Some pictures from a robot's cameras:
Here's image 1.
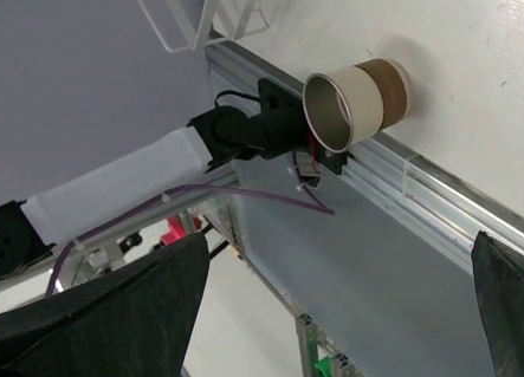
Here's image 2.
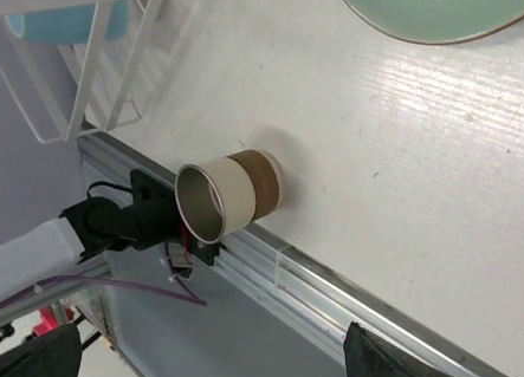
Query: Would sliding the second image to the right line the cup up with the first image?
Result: yes
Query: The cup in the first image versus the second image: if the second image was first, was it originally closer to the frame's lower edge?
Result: yes
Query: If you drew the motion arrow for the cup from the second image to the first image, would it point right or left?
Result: right
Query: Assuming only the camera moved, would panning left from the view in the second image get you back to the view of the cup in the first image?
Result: yes
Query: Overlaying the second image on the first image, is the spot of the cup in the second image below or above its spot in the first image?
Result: below
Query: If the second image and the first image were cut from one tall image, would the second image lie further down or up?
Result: up
